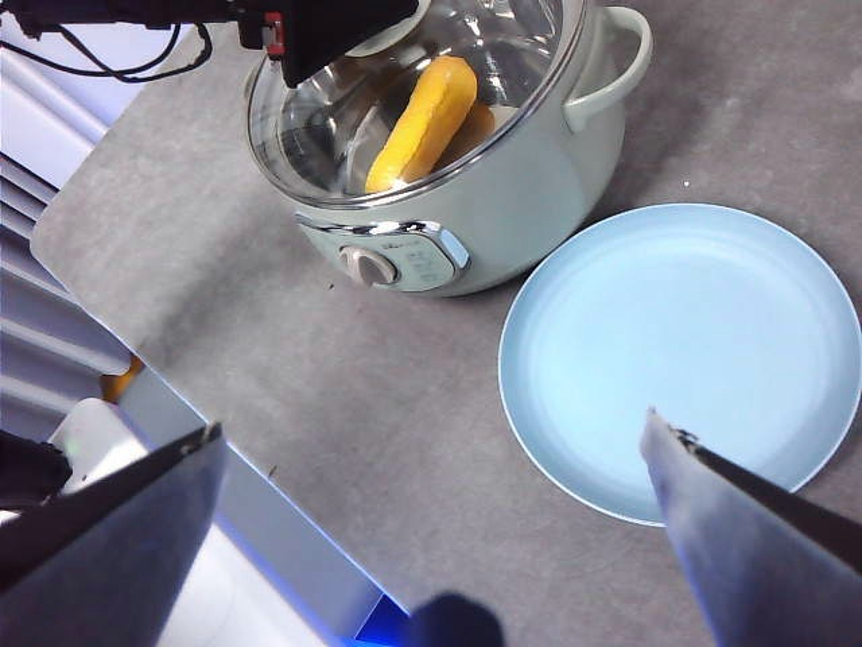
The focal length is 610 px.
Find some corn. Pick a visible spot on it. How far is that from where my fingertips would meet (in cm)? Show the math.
Where the fingertips would meet: pixel (441, 438), depth ≈ 13.4 cm
Corn: pixel (424, 115), depth ≈ 43.4 cm
Forward = object depth - fingertip depth = 43.4 - 13.4 = 30.0 cm
Right of the fingertips ≈ -1.2 cm
Down from the fingertips ≈ -17.3 cm
Total distance = sqrt(forward^2 + right^2 + down^2) = sqrt(30.0^2 + (-1.2)^2 + (-17.3)^2) = 34.7 cm
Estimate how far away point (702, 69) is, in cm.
45.9
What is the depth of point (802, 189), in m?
0.390
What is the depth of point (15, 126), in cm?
122.8
